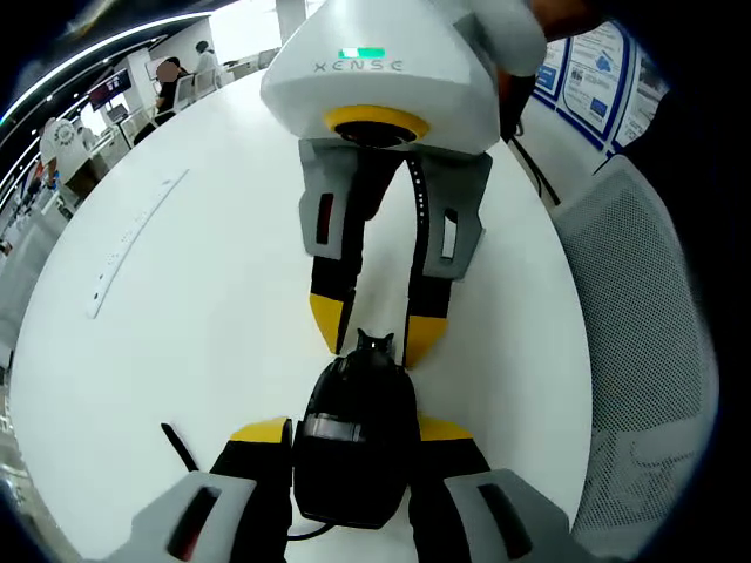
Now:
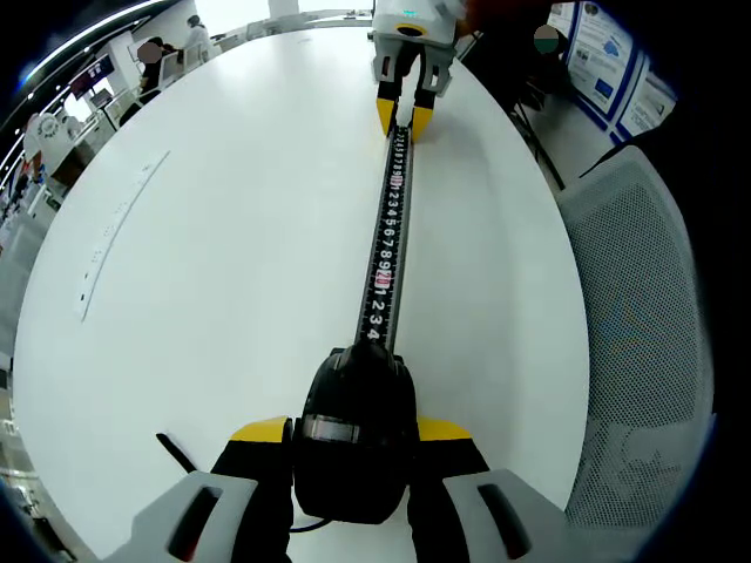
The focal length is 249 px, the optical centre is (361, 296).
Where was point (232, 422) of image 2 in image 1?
[235, 418]
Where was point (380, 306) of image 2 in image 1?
moved
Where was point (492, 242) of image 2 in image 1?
[491, 259]
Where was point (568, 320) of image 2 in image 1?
[567, 331]
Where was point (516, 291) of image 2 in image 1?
[515, 303]
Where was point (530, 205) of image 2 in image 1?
[528, 227]
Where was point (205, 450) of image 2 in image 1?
[207, 446]
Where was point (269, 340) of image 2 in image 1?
[280, 342]
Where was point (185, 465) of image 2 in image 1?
[186, 460]
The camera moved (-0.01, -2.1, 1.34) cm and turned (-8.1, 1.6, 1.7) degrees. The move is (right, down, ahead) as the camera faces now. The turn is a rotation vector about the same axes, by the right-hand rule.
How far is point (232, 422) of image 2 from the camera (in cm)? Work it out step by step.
Same point in image 1: (235, 418)
Lens distortion: too large to triangulate
Depth by eye ~ 14.7 cm
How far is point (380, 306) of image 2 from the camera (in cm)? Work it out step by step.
Same point in image 1: it moved, so can't triangulate
Depth by eye ~ 17.2 cm
